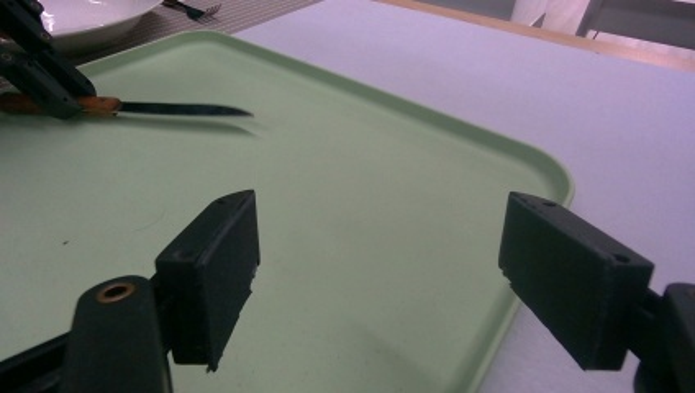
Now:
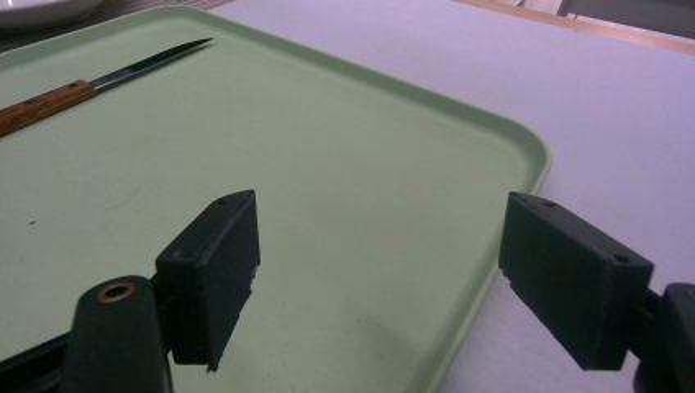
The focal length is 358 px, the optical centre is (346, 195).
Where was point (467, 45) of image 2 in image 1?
[487, 68]
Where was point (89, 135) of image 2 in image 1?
[119, 157]
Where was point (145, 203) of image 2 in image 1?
[170, 226]
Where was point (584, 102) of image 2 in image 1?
[607, 127]
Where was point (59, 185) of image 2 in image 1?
[90, 207]
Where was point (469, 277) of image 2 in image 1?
[490, 309]
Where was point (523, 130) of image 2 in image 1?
[545, 157]
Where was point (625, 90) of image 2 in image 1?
[650, 115]
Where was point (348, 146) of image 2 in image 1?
[368, 171]
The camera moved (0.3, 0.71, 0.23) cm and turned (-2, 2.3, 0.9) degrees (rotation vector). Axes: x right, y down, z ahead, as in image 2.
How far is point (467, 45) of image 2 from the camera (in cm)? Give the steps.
Same point in image 1: (487, 68)
Lens distortion: small
With the camera's turn undone = (487, 68) rotated by (2, -2.3, -0.9) degrees = (470, 54)
Disparity in y = 54 - 45 = 9 px, too small to triangulate
Depth by eye ~ 32.9 cm
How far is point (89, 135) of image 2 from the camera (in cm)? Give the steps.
Same point in image 1: (119, 157)
Lens distortion: small
With the camera's turn undone = (119, 157) rotated by (2, -2.3, -0.9) degrees = (97, 147)
Disparity in y = 147 - 135 = 12 px
Pixels from centre = 147 - 195 = -48 px
Depth = (focal length * move down - pixels from centre * move ahead) / disparity = (358 * 0.71 - (-48) * 0.23) / 12 = (254.18 - (-11.04)) / 12 = 265.22 / 12 = 22.1 cm
